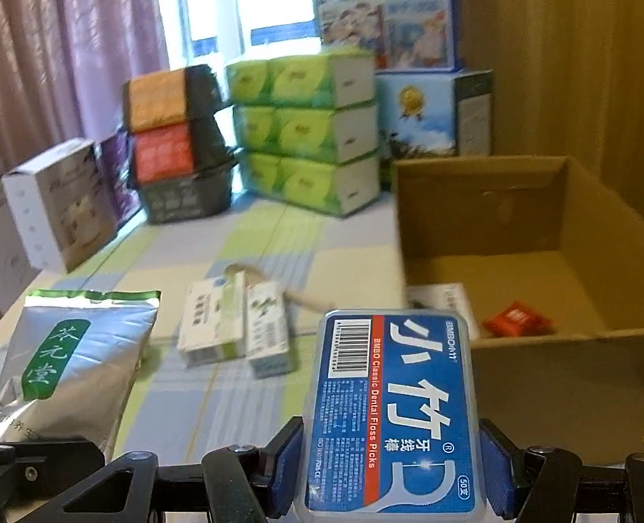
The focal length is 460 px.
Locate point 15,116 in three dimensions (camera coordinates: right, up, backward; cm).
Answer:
(-133.0, 65.0, -161.3)

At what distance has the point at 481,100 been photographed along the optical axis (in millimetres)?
666

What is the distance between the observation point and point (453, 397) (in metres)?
0.123

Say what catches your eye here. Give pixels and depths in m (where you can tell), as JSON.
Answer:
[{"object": "white box", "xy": [441, 296], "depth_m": 0.436}, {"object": "foil pouch", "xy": [67, 360], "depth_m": 0.176}, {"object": "open cardboard box", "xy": [571, 360], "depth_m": 0.223}, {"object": "small red packet", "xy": [515, 319], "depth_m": 0.402}, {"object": "clear floss pick box", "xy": [391, 415]}]

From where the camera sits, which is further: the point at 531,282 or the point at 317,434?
the point at 531,282

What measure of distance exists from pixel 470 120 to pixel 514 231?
0.712 feet

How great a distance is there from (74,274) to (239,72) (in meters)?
0.426

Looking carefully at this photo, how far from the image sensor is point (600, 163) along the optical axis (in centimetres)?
81.3

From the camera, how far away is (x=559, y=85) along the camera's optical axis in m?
0.748

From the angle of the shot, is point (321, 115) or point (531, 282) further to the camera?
point (321, 115)

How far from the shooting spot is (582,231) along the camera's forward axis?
459 mm

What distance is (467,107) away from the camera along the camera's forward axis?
25.33 inches

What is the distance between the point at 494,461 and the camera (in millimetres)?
98

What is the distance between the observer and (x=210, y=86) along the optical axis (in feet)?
2.349

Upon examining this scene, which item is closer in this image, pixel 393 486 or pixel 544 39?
pixel 393 486

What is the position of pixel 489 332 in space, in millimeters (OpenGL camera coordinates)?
(158, -66, -417)

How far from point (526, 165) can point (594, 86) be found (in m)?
0.441

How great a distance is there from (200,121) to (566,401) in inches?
26.32
